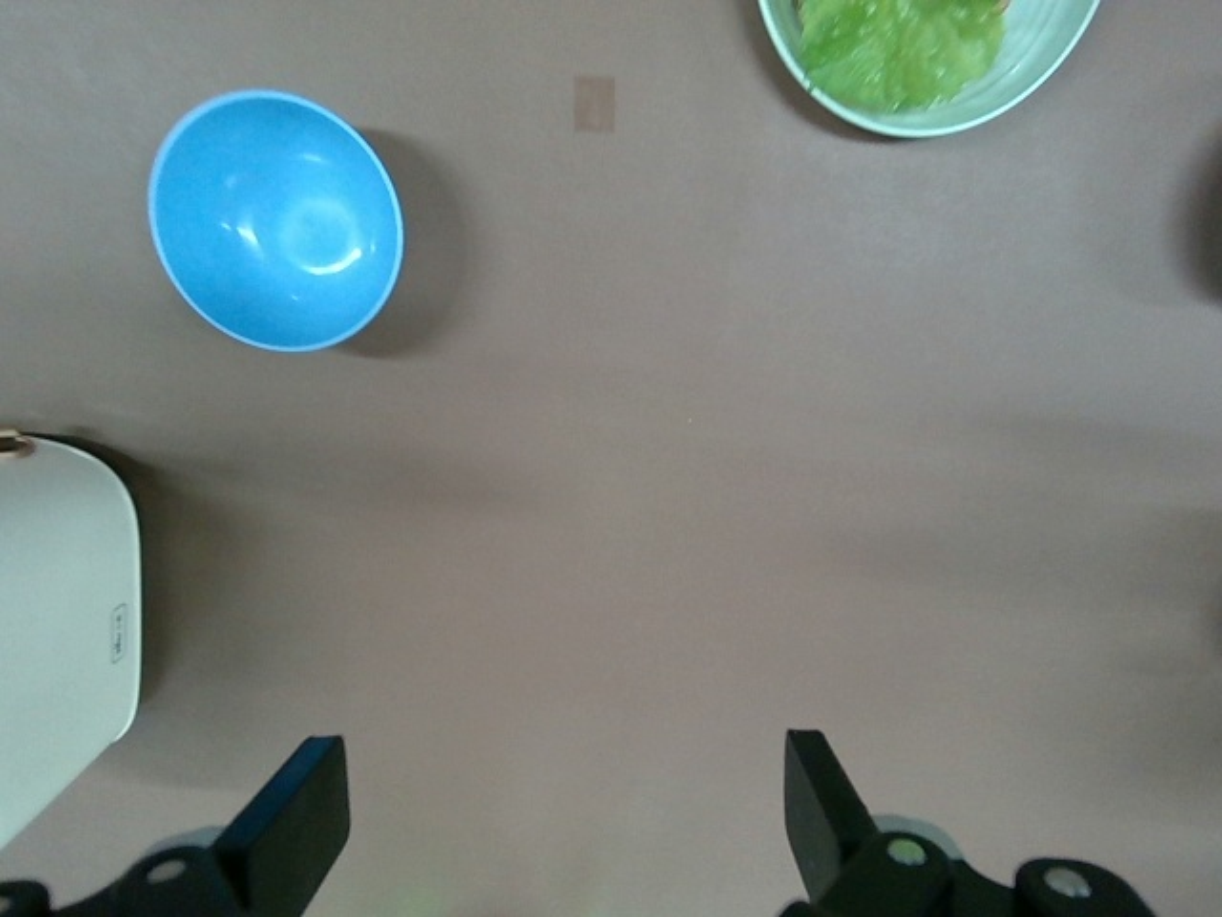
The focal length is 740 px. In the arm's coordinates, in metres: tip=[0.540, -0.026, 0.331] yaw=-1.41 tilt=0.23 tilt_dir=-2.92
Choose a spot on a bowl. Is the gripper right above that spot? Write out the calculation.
Bowl: at (273, 205)
Spot straight below the gripper: (591, 401)
Gap right in the image ≈ -0.184 m
Gap up in the image ≈ 0.126 m
Image right, in the arm's axes = (cos(yaw), sin(yaw)) = (cos(-1.41), sin(-1.41)) = (0.160, -0.987)
Image up, in the arm's axes = (-sin(yaw), cos(yaw)) = (0.987, 0.160)
Move = gap right · image right + gap up · image up = -0.184 · (0.160, -0.987) + 0.126 · (0.987, 0.160) = (0.095, 0.202) m
Goal = tip + move = (0.540, -0.026) + (0.095, 0.202) = (0.635, 0.176) m
Length of the move = √(0.095² + 0.202²) = 0.223 m
Lined up (within 0.02 m)? 0.223 ≥ 0.02, so no
